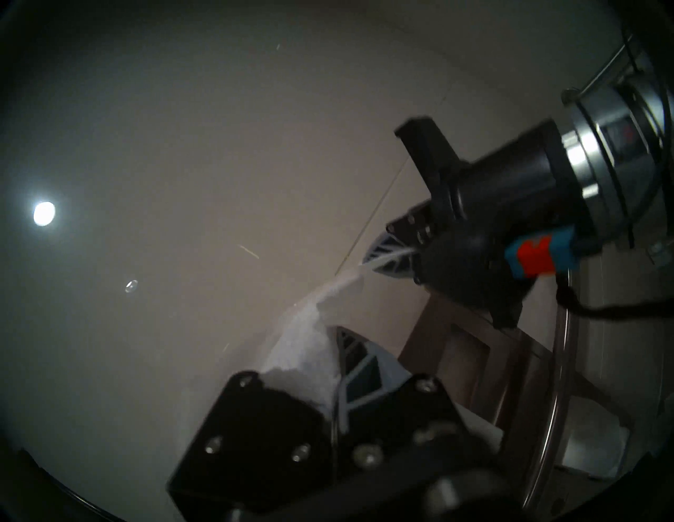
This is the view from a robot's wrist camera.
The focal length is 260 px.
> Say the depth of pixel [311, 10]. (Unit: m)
It's 0.654 meters away.
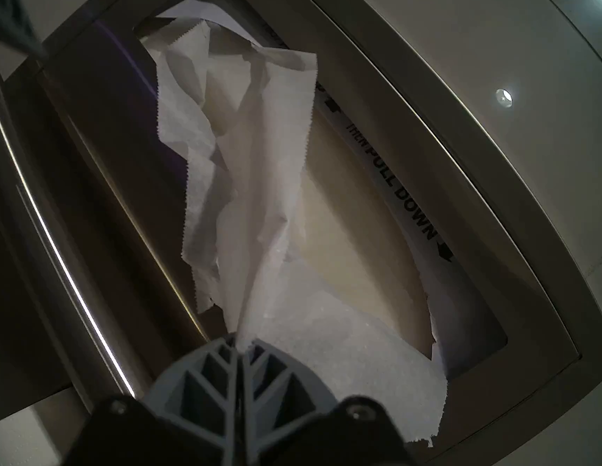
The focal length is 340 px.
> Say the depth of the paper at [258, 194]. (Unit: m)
It's 0.146 meters away.
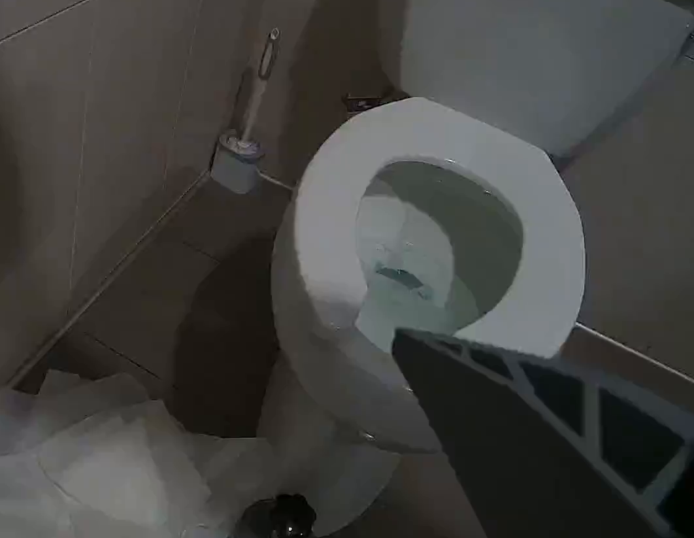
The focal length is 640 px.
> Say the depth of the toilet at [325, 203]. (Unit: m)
It's 0.758 meters away.
